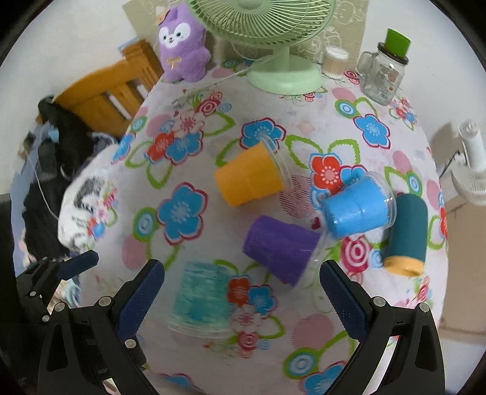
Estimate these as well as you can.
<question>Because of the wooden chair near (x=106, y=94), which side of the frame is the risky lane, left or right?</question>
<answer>left</answer>
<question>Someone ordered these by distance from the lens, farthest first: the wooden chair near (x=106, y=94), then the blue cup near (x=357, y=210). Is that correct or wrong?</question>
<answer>correct</answer>
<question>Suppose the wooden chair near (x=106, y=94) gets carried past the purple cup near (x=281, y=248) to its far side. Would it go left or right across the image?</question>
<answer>right</answer>
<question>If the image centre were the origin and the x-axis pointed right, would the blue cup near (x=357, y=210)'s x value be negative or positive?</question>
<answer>positive</answer>
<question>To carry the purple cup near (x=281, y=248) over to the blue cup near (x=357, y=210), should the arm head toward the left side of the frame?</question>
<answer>no</answer>
